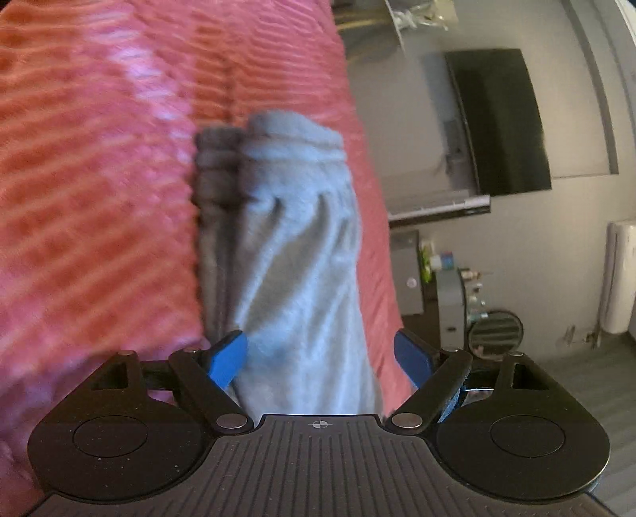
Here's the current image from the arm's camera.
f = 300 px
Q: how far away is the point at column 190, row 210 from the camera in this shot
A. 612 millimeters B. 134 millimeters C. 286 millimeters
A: B
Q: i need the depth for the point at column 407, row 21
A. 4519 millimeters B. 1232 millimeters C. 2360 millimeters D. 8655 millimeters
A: B
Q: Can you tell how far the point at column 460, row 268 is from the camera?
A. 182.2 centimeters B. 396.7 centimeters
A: A
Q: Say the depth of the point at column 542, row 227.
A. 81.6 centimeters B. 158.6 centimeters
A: B
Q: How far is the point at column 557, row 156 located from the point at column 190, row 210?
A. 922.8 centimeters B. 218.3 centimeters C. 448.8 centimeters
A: B
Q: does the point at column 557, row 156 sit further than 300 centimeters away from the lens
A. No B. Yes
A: A
